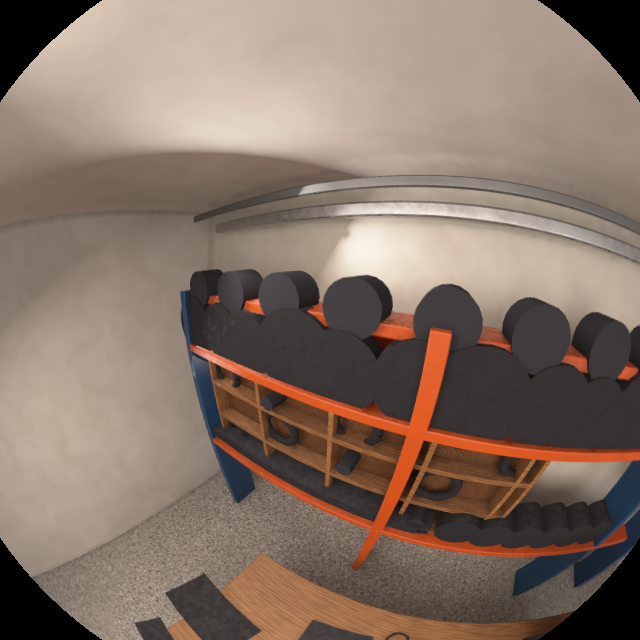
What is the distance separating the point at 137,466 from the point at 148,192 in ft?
8.805

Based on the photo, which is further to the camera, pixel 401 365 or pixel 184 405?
pixel 184 405

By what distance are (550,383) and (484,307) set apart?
70.4 cm

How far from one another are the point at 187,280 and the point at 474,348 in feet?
8.061

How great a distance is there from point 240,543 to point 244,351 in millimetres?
2438

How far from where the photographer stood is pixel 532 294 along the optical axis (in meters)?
0.963

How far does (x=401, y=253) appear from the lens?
135.3 centimetres

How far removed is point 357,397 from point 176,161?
1438mm

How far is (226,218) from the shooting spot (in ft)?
6.876

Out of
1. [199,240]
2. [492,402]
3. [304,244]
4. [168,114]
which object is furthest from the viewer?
[199,240]

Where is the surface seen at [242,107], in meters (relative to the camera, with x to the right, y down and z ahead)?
(-0.253, -0.693, 0.506)

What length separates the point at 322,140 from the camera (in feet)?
2.596

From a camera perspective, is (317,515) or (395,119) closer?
(395,119)

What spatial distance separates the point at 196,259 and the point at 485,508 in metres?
3.209

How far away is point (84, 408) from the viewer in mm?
1215

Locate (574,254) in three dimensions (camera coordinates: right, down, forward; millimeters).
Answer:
(1507, -388, 741)

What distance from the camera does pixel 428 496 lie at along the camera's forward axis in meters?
0.998

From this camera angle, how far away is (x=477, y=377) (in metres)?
0.694

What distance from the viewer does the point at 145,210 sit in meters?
1.557

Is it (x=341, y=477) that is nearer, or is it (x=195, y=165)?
(x=195, y=165)

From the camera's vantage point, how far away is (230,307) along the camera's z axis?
131.4cm

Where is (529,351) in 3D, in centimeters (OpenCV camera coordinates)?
(73.4, 11.0, 57.9)

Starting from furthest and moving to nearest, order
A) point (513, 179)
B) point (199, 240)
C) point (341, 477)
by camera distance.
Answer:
point (199, 240) > point (341, 477) > point (513, 179)
